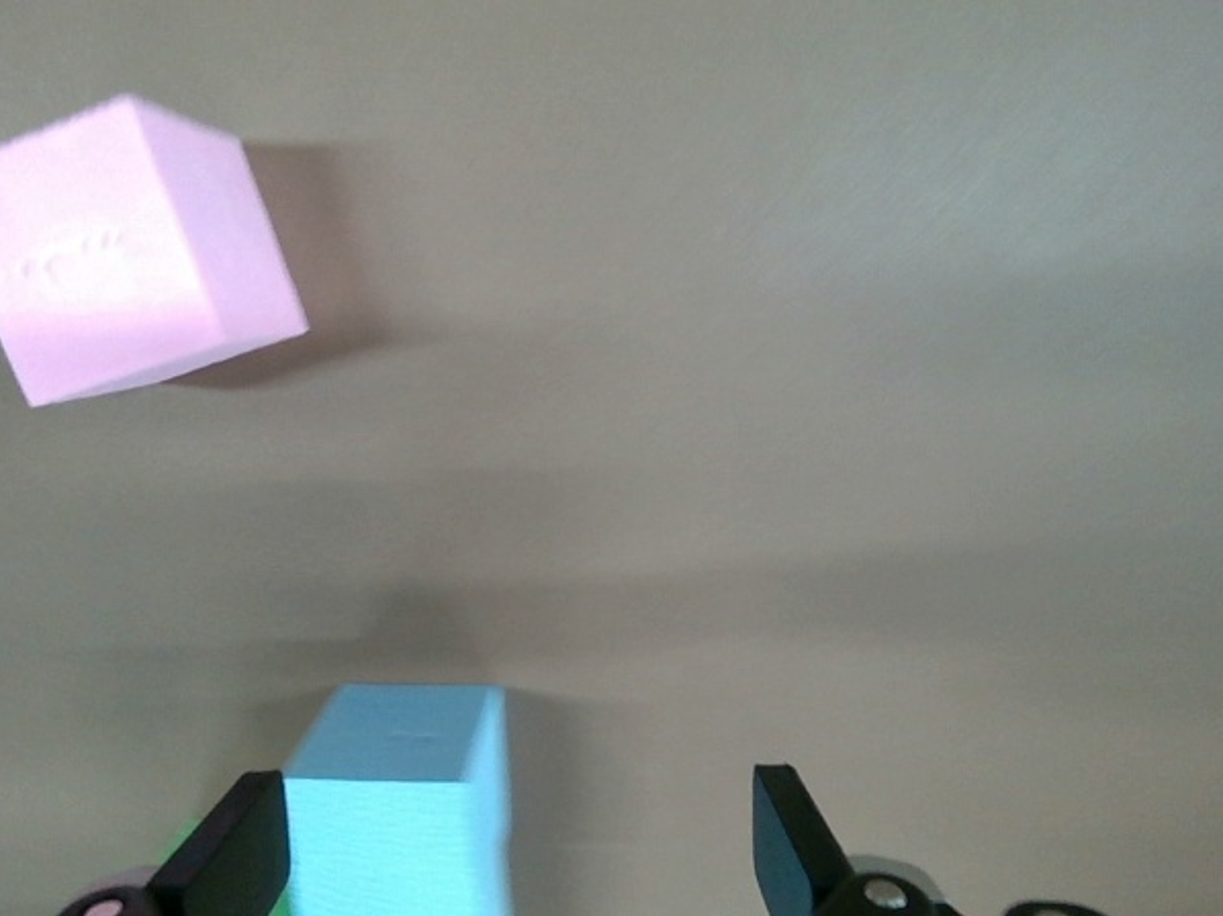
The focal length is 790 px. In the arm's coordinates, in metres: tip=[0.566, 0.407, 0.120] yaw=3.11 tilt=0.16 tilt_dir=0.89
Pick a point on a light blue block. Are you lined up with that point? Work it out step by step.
Light blue block: pixel (397, 777)
Going straight down, the gripper lands at: (571, 584)
Offset right in the image ≈ -0.046 m
Offset up in the image ≈ -0.039 m
Image right, in the arm's axes = (cos(yaw), sin(yaw)) = (cos(3.11), sin(3.11)) = (-1.000, 0.032)
Image up, in the arm's axes = (-sin(yaw), cos(yaw)) = (-0.032, -1.000)
Move = offset right × image right + offset up × image up = -0.046 × (-1.000, 0.032) + (-0.039) × (-0.032, -1.000) = (0.047, 0.038) m
Target = tip + move = (0.566, 0.407) + (0.047, 0.038) = (0.613, 0.445) m
Length of the move = √(0.047² + 0.038²) = 0.060 m
Lined up (within 0.02 m)? 0.060 ≥ 0.02, so no
